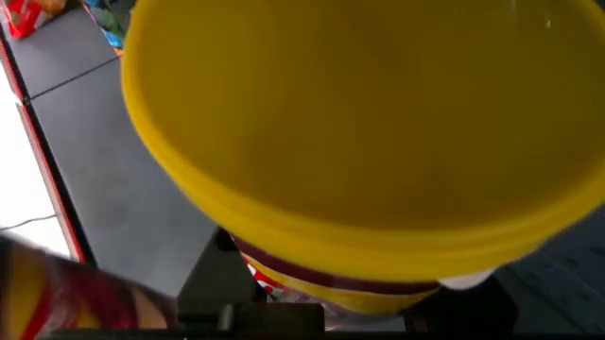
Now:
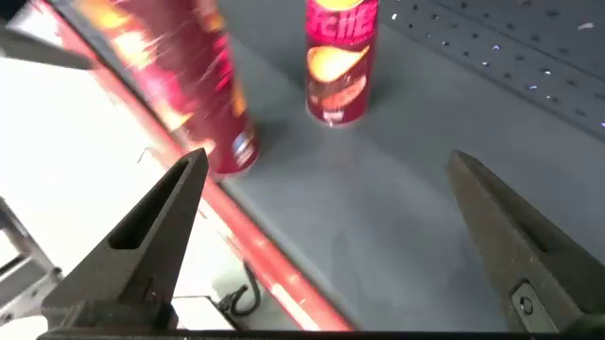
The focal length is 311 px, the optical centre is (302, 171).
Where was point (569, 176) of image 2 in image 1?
out of view
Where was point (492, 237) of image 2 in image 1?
on the gripper
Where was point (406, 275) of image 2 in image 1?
out of view
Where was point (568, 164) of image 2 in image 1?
out of view
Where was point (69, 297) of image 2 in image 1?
on the gripper
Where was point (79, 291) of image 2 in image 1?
on the gripper
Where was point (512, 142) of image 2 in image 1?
out of view
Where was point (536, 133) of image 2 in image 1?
out of view
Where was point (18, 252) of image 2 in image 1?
out of view
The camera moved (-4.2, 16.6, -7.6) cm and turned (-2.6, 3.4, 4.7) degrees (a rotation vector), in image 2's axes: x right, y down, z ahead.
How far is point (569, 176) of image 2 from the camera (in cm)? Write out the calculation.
Same point in image 1: out of view, so can't triangulate
Depth by eye ≈ 28.8 cm
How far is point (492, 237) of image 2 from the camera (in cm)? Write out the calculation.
Same point in image 1: it moves with the camera, so can't triangulate
Depth by eye ≈ 9.3 cm
